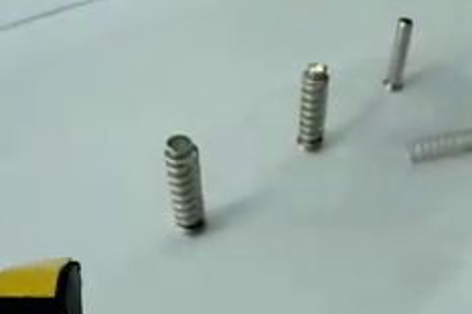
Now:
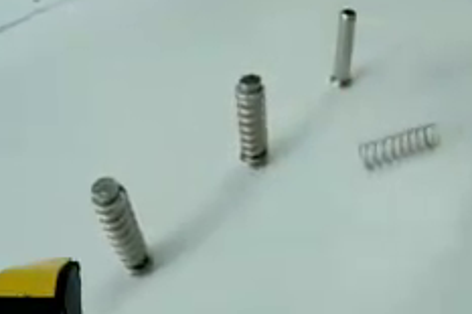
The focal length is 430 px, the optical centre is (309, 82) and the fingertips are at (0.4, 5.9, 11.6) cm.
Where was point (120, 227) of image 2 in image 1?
[186, 184]
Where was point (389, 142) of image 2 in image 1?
[435, 142]
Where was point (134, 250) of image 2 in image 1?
[193, 210]
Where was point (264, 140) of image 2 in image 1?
[322, 127]
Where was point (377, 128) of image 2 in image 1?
[424, 129]
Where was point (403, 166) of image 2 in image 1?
[446, 164]
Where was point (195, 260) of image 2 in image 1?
[246, 231]
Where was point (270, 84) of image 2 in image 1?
[326, 81]
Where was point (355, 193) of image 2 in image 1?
[400, 185]
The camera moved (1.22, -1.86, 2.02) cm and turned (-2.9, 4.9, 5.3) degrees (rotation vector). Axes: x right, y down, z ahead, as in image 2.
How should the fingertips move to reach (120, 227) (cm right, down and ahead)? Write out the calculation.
Same point in image 1: (186, 184)
Lens distortion: too large to triangulate
Depth by eye ≈ 16.4 cm
Right of the camera ≈ -8.1 cm
Down from the camera ≈ 6.2 cm
Offset = (right, down, depth) - fingertips = (-8.1, 6.2, 16.4) - (0.4, 5.9, 11.6) = (-8.5, 0.3, 4.8) cm
Would the fingertips close on that exact spot? no
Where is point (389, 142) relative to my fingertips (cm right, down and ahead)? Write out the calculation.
Same point in image 1: (435, 142)
Lens distortion: small
Without the rotation = (435, 142) rotated by (2.9, -4.9, -5.3) degrees = (399, 109)
Disparity in y = 109 - 142 = -33 px
Pixels from centre = 109 - 82 = 27 px
Depth = (focal length * move down - pixels from centre * move ahead) / disparity = (430 * (-1.86) - 27 * 2.02) / (-33) = (-799.8 - 54.54) / (-33) = -854.34 / (-33) = 25.9 cm
Right of the camera = (x - centre x) * depth / focal length = (389 - 309) * 25.9 / 430 = 4.8 cm
Down from the camera = (y - centre y) * depth / focal length = (142 - 82) * 25.9 / 430 = 3.6 cm
Offset = (right, down, depth) - fingertips = (4.8, 3.6, 25.9) - (0.4, 5.9, 11.6) = (4.4, -2.3, 14.3) cm
Would the fingertips close on that exact spot? no
